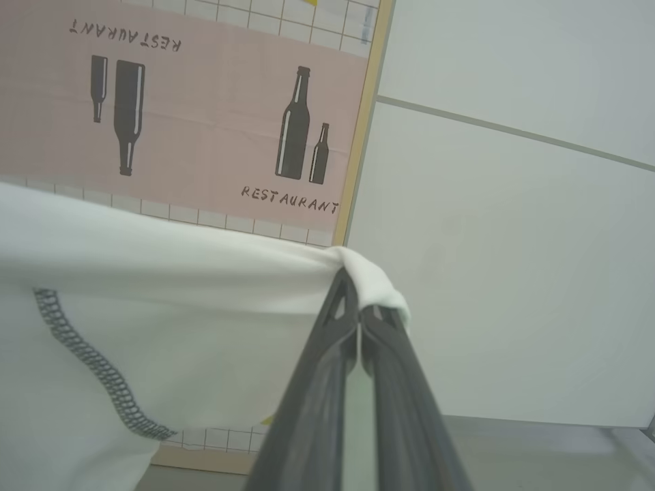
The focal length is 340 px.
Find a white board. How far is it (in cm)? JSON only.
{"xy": [555, 253], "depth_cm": 84.9}
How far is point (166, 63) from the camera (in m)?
0.531
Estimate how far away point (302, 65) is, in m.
0.551
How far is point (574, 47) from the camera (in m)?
0.715
